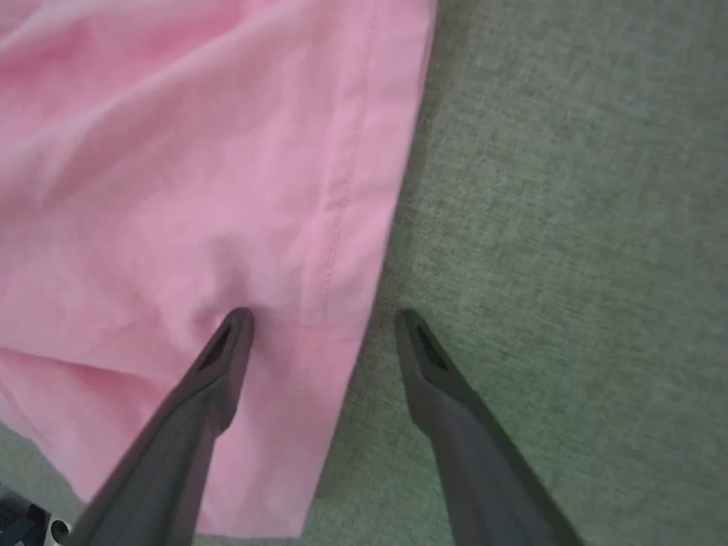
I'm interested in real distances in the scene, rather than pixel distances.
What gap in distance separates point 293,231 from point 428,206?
0.035 m

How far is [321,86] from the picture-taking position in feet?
0.303

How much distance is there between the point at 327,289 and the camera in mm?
95

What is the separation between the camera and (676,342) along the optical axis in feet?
0.322

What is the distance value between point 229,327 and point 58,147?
0.068 metres

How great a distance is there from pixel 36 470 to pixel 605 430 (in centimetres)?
19.7

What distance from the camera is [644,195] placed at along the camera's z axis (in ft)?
0.311

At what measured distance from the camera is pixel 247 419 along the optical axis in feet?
0.348

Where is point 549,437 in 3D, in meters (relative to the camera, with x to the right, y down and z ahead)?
(0.049, 0.044, 0.104)

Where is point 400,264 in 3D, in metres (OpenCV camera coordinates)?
(0.009, -0.002, 0.099)

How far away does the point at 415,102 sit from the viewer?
0.092 metres

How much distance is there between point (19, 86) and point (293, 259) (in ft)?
0.333

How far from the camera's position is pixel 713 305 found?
9.7 cm

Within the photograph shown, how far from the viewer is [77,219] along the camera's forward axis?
99mm

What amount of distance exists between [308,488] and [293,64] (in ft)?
0.392

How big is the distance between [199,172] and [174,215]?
0.014 metres

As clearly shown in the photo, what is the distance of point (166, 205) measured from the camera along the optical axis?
9.9cm

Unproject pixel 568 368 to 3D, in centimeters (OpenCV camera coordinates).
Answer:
(5.2, 2.4, 10.0)
